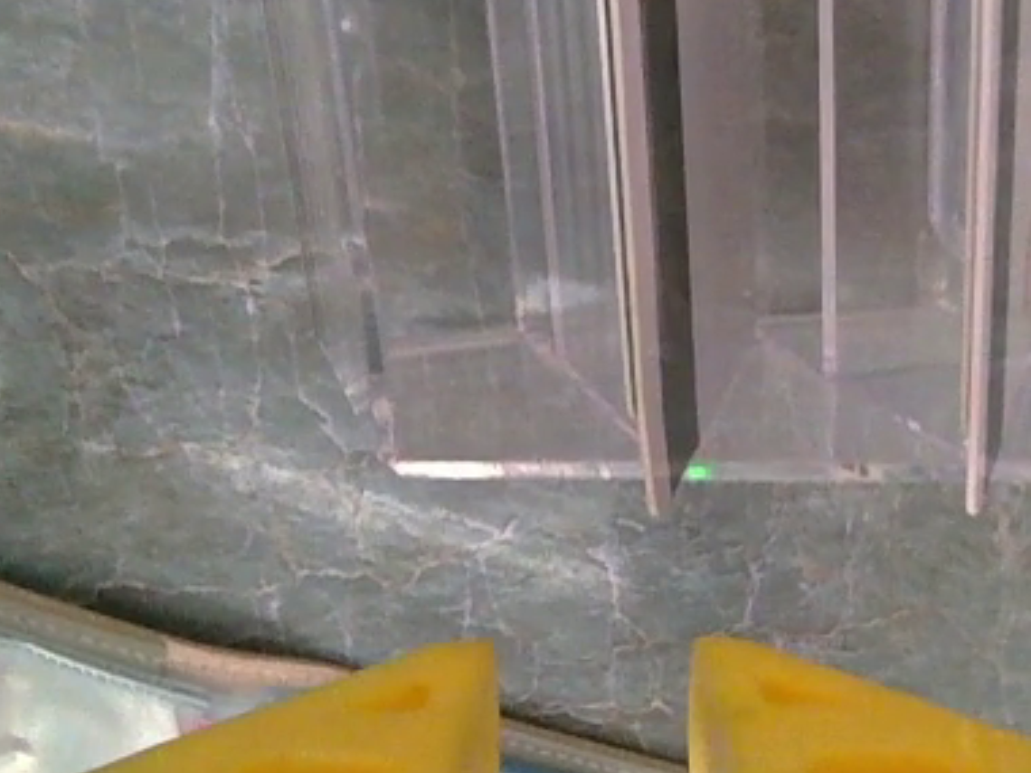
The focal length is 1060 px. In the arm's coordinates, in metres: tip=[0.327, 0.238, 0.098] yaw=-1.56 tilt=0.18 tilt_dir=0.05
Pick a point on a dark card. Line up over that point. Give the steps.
Dark card: pixel (644, 52)
Going straight down, the gripper lands at: (597, 370)
Gap right in the image ≈ 0.004 m
Gap up in the image ≈ 0.053 m
Image right, in the arm's axes = (cos(yaw), sin(yaw)) = (cos(-1.56), sin(-1.56)) = (0.011, -1.000)
Image up, in the arm's axes = (-sin(yaw), cos(yaw)) = (1.000, 0.011)
Move = gap right · image right + gap up · image up = 0.004 · (0.011, -1.000) + 0.053 · (1.000, 0.011) = (0.053, -0.003) m
Goal = tip + move = (0.327, 0.238) + (0.053, -0.003) = (0.380, 0.235) m
Distance to move = √(0.053² + (-0.003)²) = 0.053 m
Lined up already (within 0.02 m)? 0.053 ≥ 0.02, so no
